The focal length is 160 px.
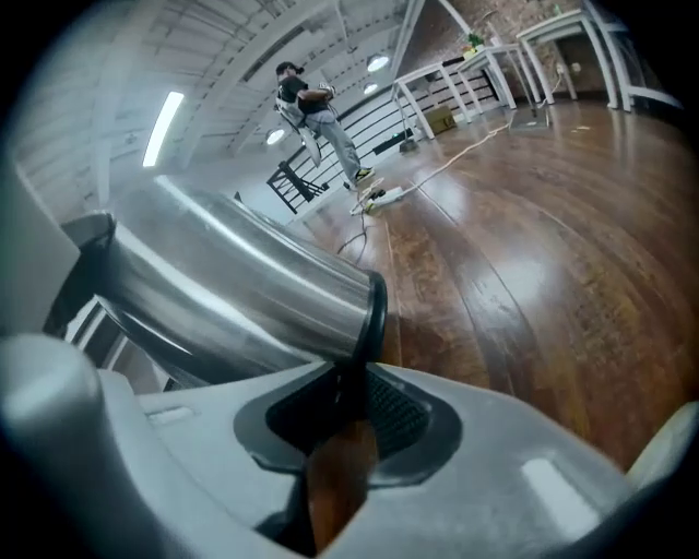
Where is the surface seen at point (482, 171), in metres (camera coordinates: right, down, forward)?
(0.431, -0.358, 0.400)

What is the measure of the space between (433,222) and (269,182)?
132.53 inches

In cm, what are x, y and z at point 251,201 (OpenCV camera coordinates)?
(-258.4, -203.6, 364.1)

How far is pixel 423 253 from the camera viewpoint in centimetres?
33.0

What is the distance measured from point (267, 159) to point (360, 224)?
604.0cm

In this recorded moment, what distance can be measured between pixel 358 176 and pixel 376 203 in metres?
1.247

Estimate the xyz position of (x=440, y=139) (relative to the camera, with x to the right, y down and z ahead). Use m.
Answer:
(0.824, -1.306, 1.133)

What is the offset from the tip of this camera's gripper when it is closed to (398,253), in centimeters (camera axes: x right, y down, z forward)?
(11.8, -11.5, 27.5)

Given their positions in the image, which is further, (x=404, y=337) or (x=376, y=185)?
(x=376, y=185)

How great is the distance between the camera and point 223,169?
9.953 ft

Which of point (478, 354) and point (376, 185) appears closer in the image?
point (478, 354)

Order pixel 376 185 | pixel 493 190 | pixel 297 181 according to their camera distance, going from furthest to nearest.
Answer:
pixel 297 181
pixel 376 185
pixel 493 190

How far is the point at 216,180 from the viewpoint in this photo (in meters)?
2.847

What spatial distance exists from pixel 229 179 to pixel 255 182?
2.543ft

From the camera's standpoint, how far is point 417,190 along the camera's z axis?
57.3cm

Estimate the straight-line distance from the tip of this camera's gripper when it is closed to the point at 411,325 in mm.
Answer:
163

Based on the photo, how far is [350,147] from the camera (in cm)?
140.4

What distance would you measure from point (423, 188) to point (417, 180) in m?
0.130

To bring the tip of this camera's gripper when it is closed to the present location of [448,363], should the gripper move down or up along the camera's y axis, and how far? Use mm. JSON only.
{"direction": "down", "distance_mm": 47}

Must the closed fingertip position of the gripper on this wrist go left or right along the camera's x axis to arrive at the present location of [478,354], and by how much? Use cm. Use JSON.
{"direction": "right", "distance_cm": 15.4}

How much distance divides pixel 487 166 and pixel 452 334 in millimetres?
607

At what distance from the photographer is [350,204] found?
3.556 ft

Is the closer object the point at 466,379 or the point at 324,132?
the point at 466,379

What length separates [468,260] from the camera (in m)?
0.249

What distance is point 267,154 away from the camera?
4489 mm

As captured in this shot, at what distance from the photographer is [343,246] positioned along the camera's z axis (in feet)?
2.023

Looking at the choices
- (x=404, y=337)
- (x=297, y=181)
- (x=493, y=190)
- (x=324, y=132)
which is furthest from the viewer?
(x=297, y=181)
